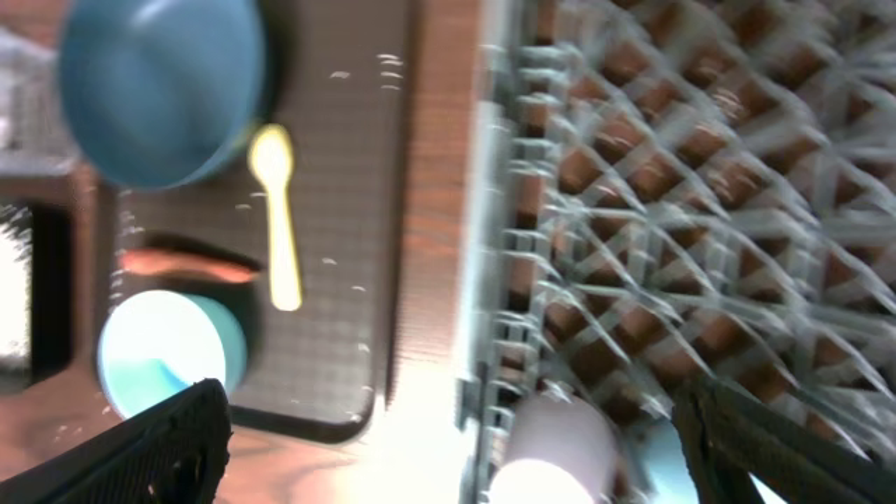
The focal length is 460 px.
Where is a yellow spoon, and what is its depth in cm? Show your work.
Pixel: (272, 147)
Edge pixels: (265, 125), (295, 308)
Size in pixels = √((295 − 265)² + (308 − 125)²) = 185 px
Actual size ≈ 16.0 cm
Depth = focal length × actual size / size in pixels = 460 × 16.0 / 185 = 39.8 cm
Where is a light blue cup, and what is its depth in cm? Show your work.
Pixel: (172, 338)
Edge pixels: (98, 363), (241, 330)
Size in pixels = √((241 − 98)² + (363 − 330)²) = 147 px
Actual size ≈ 12.9 cm
Depth = focal length × actual size / size in pixels = 460 × 12.9 / 147 = 40.4 cm
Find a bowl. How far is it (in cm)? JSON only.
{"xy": [163, 65], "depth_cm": 41.1}
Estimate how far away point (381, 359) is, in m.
0.37
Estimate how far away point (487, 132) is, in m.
0.26
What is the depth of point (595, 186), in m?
0.33
